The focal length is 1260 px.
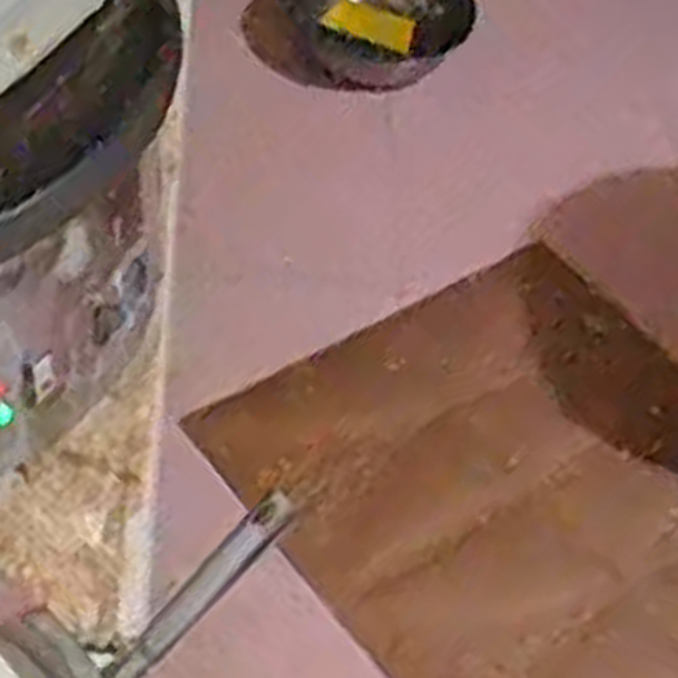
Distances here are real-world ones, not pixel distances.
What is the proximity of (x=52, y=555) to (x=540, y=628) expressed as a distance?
0.909 m

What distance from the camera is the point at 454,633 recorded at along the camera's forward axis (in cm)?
165.3

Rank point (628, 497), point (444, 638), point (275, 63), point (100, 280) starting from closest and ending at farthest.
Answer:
1. point (100, 280)
2. point (444, 638)
3. point (628, 497)
4. point (275, 63)

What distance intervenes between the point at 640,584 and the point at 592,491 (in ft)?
0.494

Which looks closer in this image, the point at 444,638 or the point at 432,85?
the point at 444,638

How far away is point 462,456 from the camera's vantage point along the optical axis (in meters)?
1.850

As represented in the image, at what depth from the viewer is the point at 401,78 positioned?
2.381 meters

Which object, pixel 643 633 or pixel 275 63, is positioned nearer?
pixel 643 633

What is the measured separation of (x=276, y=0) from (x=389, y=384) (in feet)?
2.652

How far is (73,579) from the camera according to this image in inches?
37.14

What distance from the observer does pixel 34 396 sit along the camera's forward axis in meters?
0.939

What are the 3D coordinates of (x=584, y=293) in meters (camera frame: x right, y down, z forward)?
(0.368, -0.067, 1.960)

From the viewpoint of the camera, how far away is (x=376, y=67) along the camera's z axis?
235.9 centimetres

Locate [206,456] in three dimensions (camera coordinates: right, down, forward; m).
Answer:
(-0.183, 0.163, 1.737)

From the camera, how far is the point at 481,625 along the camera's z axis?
167.2 cm

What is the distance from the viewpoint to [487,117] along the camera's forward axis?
98.41 inches

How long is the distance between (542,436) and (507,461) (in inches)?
2.55

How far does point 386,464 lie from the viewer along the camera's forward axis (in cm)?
182.3

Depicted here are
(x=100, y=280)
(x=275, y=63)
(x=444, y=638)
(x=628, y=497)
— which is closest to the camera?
(x=100, y=280)

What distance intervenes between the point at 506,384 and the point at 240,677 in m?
0.639

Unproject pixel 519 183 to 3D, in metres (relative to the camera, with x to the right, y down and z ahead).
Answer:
(0.357, -0.308, 2.587)

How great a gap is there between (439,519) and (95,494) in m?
0.862
